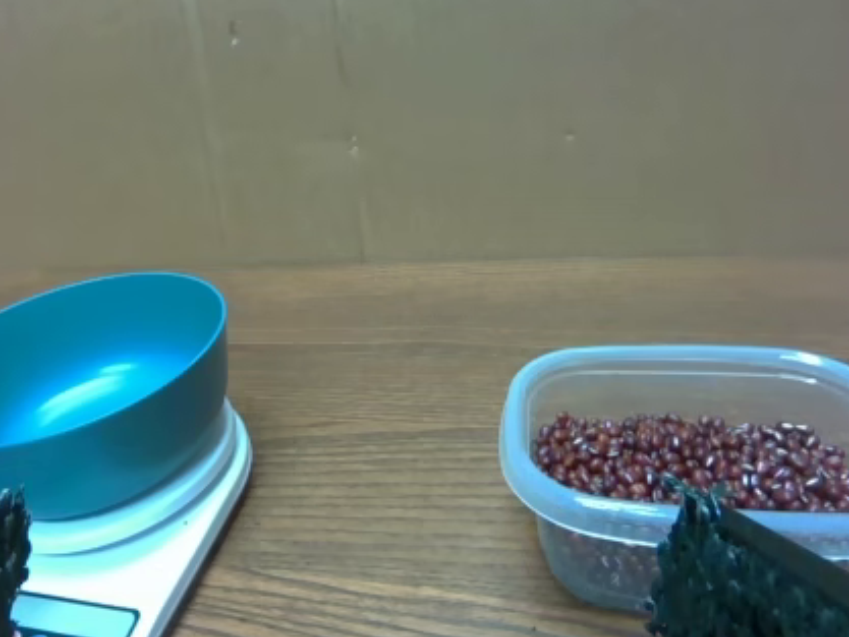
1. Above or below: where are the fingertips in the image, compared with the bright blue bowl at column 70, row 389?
Below
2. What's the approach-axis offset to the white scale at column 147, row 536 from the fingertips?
16.9 centimetres
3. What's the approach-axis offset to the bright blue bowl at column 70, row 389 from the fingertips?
27.5 centimetres
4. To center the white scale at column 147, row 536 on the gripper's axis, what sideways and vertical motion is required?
Left 10.1 centimetres, then down 17.4 centimetres
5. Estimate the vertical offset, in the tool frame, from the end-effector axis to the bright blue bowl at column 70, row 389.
Down 15.9 centimetres
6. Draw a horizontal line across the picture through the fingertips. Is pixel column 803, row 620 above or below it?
Below
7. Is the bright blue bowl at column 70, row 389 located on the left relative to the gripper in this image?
Yes
